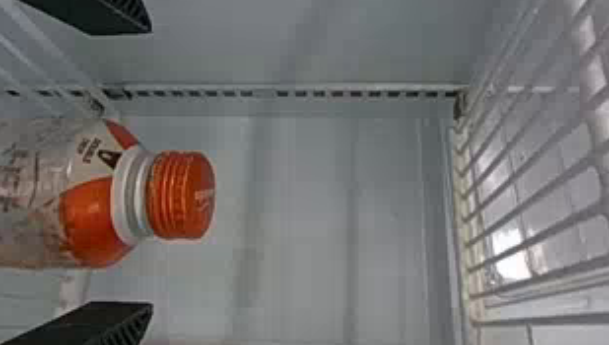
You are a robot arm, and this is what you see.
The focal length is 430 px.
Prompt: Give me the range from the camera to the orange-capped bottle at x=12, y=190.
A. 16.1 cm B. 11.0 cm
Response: A.

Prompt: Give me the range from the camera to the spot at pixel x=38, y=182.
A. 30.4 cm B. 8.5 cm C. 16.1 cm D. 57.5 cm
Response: C.

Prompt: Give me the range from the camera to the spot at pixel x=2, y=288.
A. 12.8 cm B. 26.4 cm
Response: B.

